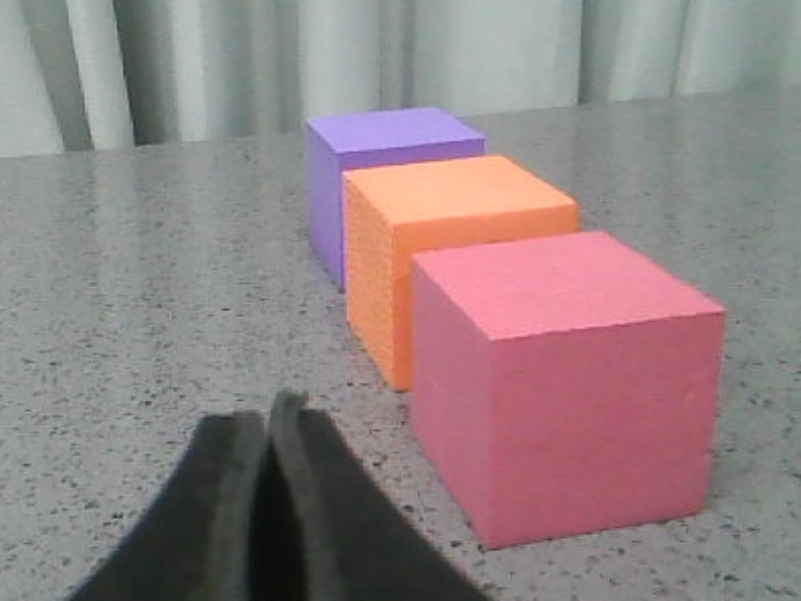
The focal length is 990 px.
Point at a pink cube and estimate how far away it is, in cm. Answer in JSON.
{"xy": [567, 362], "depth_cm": 23.5}
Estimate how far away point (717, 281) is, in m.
0.394
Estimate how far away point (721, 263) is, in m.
0.412
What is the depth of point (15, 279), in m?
0.440
